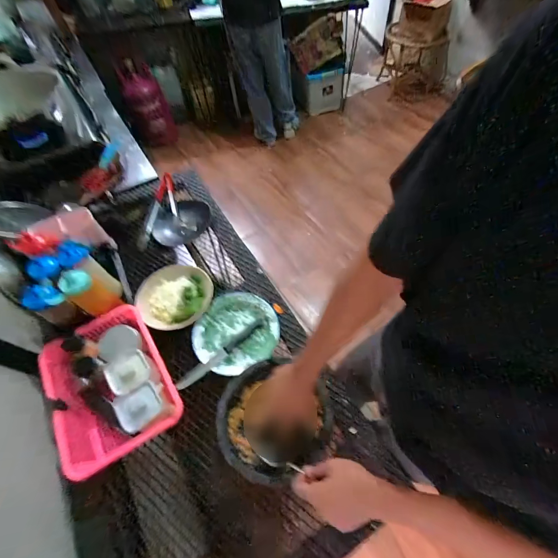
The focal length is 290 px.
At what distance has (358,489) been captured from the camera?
386mm

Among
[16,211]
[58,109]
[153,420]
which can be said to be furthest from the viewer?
[58,109]

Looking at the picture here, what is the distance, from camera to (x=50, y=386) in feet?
2.120

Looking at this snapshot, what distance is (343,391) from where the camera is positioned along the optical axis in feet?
2.132

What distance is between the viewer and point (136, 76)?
2.115 m

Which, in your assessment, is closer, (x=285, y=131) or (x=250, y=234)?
(x=250, y=234)

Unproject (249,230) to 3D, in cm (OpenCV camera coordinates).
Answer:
(-19.3, -33.0, 198.2)

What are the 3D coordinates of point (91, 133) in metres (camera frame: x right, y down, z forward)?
(-0.706, -0.551, 1.163)

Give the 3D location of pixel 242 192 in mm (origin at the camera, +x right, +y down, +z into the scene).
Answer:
(-251, -622, 2115)

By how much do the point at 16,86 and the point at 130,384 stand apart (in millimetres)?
1177

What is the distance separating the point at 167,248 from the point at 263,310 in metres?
0.444

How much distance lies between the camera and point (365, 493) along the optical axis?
0.378 meters

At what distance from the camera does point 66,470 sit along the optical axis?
563mm

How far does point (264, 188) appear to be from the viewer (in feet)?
7.073

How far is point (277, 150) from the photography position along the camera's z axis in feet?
7.888

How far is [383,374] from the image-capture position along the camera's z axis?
0.552m

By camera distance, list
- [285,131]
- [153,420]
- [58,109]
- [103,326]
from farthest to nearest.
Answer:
1. [285,131]
2. [58,109]
3. [103,326]
4. [153,420]

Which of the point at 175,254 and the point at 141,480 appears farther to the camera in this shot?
the point at 175,254

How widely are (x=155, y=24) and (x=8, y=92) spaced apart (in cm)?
125.1

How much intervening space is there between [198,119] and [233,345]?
245.6 centimetres

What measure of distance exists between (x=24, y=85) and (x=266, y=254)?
124.8 cm

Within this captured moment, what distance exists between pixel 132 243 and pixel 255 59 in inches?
82.90
